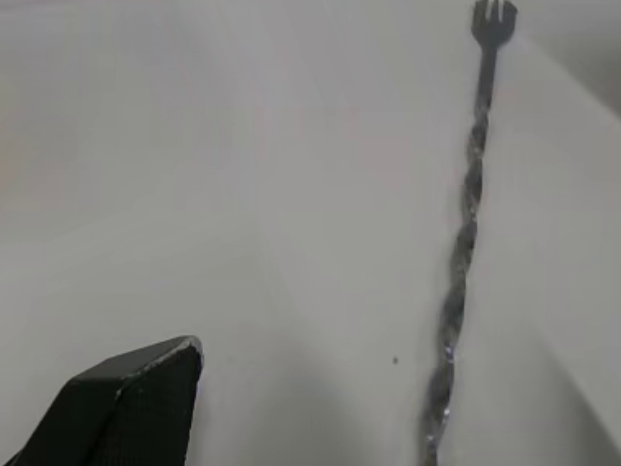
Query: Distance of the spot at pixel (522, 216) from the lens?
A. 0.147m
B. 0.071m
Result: A. 0.147m
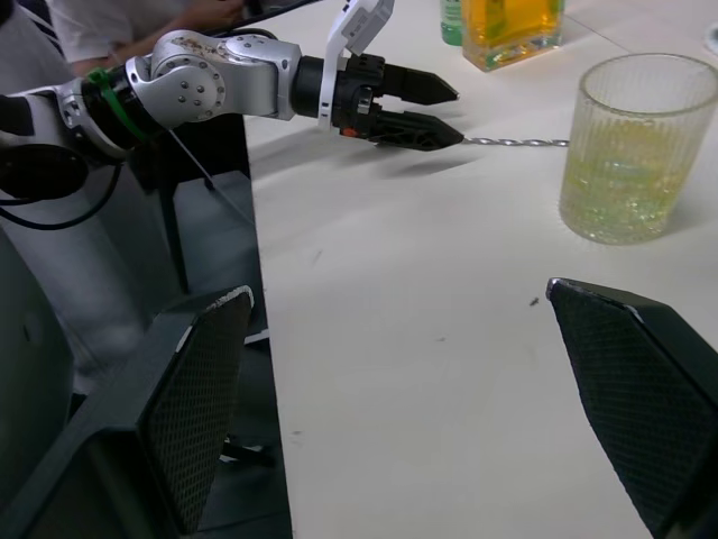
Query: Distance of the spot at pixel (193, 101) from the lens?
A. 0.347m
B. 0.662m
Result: A. 0.347m
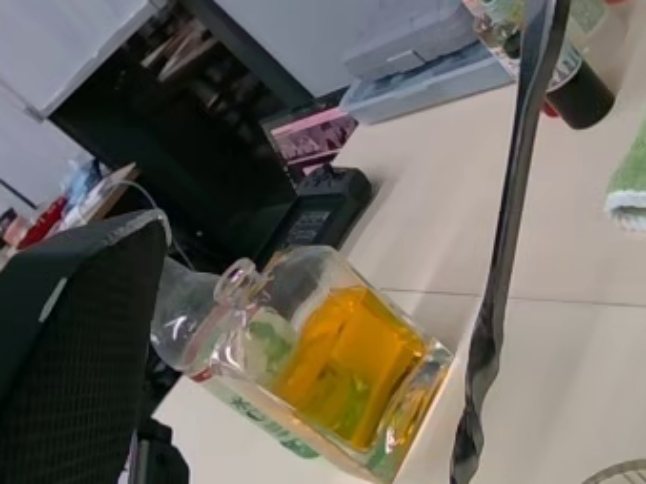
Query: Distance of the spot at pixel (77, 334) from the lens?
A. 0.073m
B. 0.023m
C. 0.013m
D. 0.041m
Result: A. 0.073m
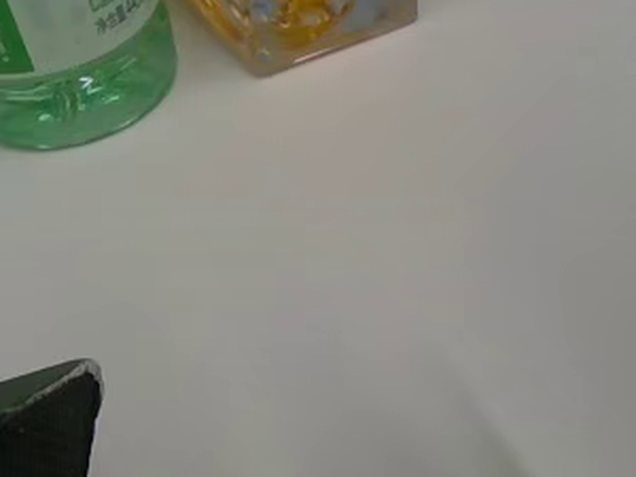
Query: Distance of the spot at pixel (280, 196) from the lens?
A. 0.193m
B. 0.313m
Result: A. 0.193m
